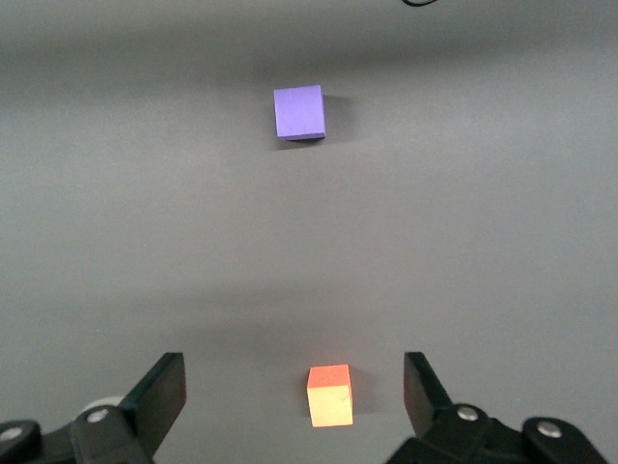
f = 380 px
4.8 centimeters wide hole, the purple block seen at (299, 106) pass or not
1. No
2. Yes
1
